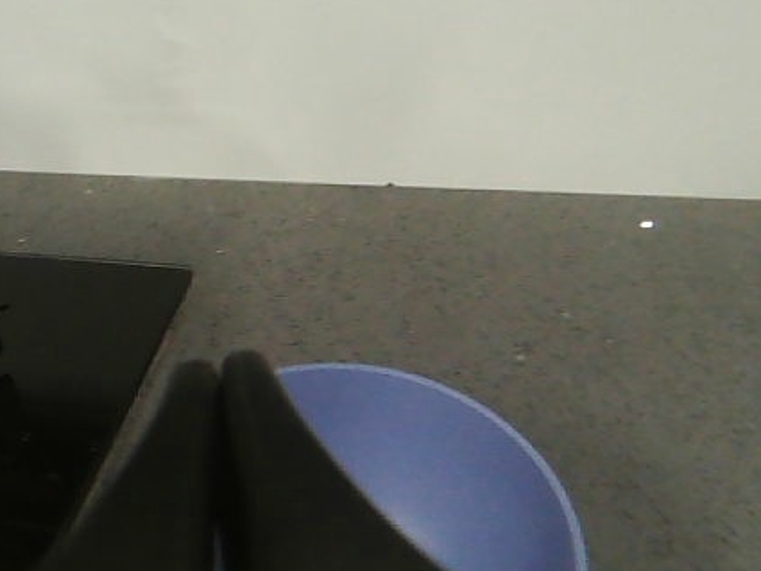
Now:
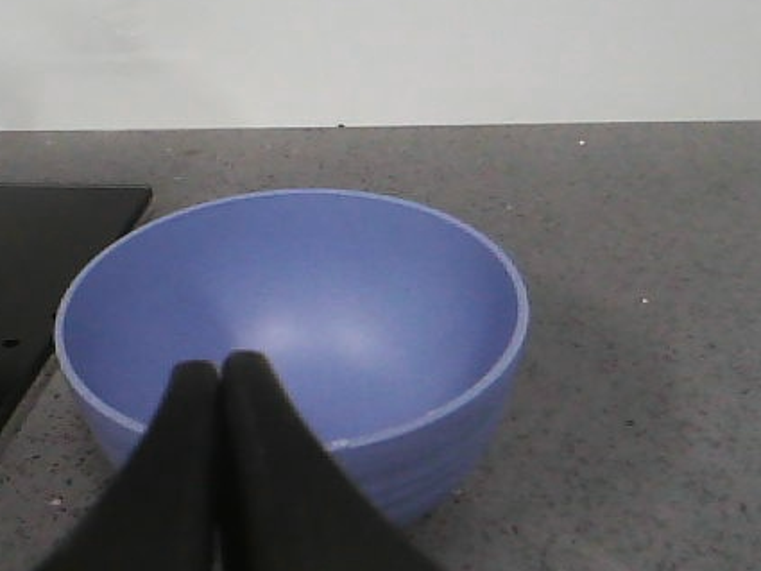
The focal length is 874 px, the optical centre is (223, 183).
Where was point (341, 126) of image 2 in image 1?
[390, 185]
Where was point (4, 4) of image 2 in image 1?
[40, 54]
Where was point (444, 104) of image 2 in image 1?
[499, 169]
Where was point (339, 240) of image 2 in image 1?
[384, 421]
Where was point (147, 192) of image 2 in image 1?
[188, 273]
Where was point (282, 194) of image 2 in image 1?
[325, 367]
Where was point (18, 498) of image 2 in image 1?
out of view
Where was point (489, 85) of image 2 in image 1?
[548, 152]
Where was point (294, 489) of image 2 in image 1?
on the gripper
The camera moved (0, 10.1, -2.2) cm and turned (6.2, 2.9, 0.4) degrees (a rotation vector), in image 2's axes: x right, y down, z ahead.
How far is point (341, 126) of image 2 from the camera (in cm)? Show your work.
In image 1: (390, 185)
Lens distortion: small
Corrected for the turn = (390, 185) rotated by (-6.2, -2.9, -0.4) degrees = (346, 279)
Parallax in y = 279 - 126 = 153 px
Pixels from centre = 279 - 183 = 96 px
Depth = (focal length × move down - pixels from centre × move ahead) / parallax = (874 × 10.1 - 96 × (-2.2)) / 153 = (8827.4 - (-211.2)) / 153 = 9038.6 / 153 = 59.1 cm
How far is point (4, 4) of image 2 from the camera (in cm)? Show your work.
In image 1: (40, 54)
Lens distortion: small
Corrected for the turn = (40, 54) rotated by (-6.2, -2.9, -0.4) degrees = (-5, 150)
Parallax in y = 150 - 4 = 146 px
Pixels from centre = 150 - 183 = -33 px
Depth = (focal length × move down - pixels from centre × move ahead) / parallax = (874 × 10.1 - (-33) × (-2.2)) / 146 = (8827.4 - 72.6) / 146 = 8754.8 / 146 = 60.0 cm
